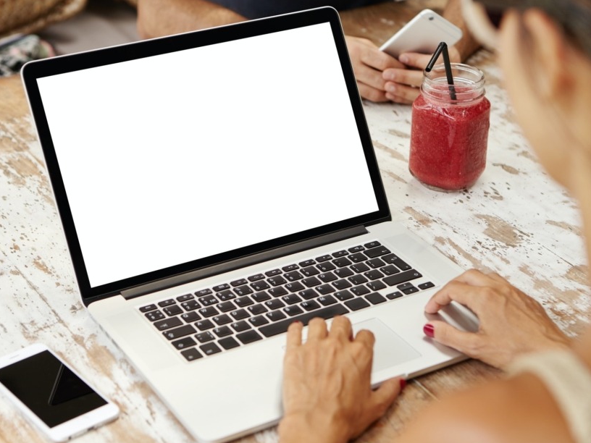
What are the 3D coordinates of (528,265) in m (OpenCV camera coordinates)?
(0.28, 0.05, 0.99)

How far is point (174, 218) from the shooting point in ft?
2.99

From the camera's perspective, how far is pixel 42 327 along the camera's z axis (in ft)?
2.87

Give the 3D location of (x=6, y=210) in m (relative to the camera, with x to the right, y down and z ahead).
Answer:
(-0.38, -0.01, 1.09)

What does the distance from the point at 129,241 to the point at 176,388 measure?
0.64 feet

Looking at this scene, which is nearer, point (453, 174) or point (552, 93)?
point (552, 93)

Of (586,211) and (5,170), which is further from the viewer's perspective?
(5,170)

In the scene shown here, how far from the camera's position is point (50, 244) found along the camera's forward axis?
1.02 meters

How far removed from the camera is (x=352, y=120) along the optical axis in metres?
1.02

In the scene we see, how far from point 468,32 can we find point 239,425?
3.32ft

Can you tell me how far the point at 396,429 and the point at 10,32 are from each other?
5.98 feet

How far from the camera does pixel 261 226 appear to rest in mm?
950

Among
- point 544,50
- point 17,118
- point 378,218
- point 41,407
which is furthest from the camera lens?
point 17,118

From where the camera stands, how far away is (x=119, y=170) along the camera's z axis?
2.95 feet

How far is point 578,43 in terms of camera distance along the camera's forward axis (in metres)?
0.47

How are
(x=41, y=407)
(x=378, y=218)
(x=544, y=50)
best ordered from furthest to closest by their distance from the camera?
(x=378, y=218), (x=41, y=407), (x=544, y=50)

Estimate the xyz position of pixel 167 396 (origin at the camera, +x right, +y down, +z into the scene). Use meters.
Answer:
(-0.11, 0.16, 0.75)

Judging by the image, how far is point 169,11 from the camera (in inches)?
69.1

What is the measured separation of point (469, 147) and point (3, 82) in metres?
0.81

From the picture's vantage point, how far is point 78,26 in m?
2.40

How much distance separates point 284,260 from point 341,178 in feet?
0.42

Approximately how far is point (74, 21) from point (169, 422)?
1.92m

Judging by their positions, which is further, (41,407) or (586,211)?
(41,407)
